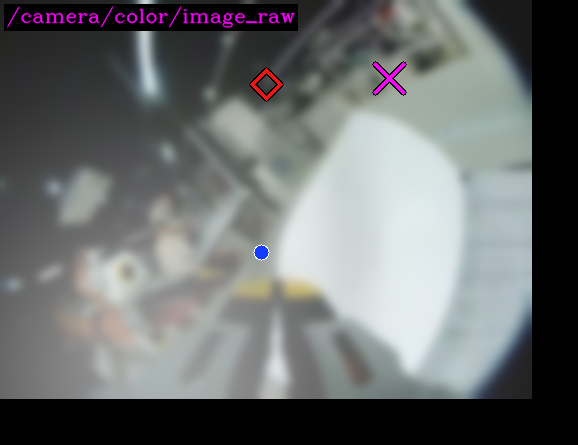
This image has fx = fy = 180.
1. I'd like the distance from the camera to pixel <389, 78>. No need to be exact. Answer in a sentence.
From where the picture was taken, pixel <389, 78> is about 1.3 meters away.
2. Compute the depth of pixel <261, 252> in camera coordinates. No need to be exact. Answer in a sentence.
The distance from the camera to pixel <261, 252> comes out to 0.5 meters.
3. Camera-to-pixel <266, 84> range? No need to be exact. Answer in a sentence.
From the lens, pixel <266, 84> is about 4.3 meters away.
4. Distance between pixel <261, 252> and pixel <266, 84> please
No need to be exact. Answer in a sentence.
Pixel <266, 84> lies at a distance from pixel <261, 252> of about 5.2 meters.
